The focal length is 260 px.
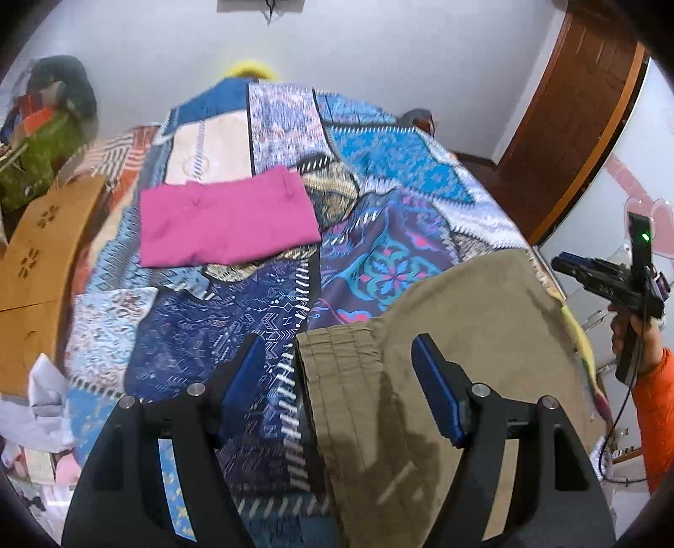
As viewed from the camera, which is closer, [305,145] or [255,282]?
[255,282]

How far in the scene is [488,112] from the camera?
1.537 metres

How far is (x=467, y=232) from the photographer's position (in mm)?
334

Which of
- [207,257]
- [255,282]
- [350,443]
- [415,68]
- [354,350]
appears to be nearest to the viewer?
[350,443]

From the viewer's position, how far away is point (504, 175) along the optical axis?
74.37 inches

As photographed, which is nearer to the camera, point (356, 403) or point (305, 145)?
point (356, 403)

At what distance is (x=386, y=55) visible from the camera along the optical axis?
1058mm

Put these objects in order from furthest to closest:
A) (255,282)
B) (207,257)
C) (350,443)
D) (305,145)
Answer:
1. (305,145)
2. (207,257)
3. (255,282)
4. (350,443)

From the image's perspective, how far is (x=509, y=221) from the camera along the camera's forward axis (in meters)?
0.426

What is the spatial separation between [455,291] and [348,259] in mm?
108

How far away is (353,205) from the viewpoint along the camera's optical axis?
0.343 meters

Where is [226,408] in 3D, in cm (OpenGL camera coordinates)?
(-3.4, -4.1, -6.5)

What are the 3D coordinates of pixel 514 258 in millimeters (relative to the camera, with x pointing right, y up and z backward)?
(260, 21, -318)

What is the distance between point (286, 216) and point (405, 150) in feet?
1.029

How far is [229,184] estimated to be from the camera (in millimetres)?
396

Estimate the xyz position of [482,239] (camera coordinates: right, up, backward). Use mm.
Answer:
(218, 50, -350)

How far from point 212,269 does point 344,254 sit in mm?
175

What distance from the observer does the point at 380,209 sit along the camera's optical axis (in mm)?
295

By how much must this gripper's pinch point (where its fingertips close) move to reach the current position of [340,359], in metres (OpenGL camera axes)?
(0.001, -0.020, -0.027)

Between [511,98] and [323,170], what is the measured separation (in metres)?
2.187

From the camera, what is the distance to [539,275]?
1.184 ft

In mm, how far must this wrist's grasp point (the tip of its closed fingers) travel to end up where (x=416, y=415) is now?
69

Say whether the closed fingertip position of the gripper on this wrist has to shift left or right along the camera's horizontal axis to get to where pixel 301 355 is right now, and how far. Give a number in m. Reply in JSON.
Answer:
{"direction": "left", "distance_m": 0.024}

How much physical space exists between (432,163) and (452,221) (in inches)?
8.55

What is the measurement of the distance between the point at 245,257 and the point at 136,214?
0.229m

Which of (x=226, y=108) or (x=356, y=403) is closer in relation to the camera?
(x=356, y=403)

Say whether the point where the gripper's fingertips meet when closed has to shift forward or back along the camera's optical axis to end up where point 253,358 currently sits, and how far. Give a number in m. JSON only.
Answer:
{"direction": "back", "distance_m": 0.037}
